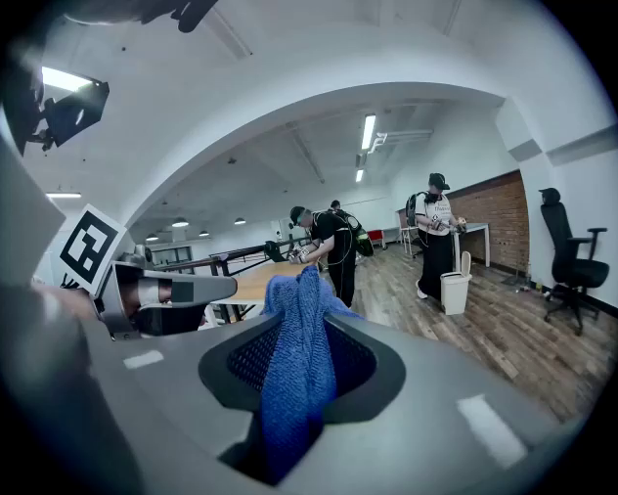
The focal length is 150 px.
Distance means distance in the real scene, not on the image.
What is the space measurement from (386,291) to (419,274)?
0.83m

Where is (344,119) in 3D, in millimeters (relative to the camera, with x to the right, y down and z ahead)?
(739, -2595, 2400)

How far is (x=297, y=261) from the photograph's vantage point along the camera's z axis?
60.40 inches

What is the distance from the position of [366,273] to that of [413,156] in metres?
3.26

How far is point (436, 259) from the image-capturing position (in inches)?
51.87

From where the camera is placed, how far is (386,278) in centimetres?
249.7

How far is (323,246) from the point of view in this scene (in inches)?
58.33

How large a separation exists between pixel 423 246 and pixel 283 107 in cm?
197.4

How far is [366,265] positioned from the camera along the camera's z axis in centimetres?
361.7

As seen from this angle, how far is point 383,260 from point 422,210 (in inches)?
99.59

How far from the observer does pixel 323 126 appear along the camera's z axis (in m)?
2.59

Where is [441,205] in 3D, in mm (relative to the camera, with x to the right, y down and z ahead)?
(1396, -425, 1222)

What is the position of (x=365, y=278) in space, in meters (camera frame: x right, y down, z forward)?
(1.091, 0.603, 2.758)

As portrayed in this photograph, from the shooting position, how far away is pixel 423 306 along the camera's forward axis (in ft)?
4.54

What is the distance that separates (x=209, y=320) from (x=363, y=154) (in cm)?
408.0

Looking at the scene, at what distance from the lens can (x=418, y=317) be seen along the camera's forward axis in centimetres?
125.4

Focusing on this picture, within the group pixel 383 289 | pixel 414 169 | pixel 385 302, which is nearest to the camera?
pixel 385 302

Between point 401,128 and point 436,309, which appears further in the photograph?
point 401,128

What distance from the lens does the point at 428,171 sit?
261.5cm

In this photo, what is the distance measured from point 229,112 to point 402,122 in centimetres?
325.8

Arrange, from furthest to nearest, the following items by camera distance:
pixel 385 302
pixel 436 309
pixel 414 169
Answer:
pixel 414 169, pixel 385 302, pixel 436 309

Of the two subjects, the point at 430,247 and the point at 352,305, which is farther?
the point at 352,305

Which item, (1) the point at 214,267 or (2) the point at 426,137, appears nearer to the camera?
(1) the point at 214,267
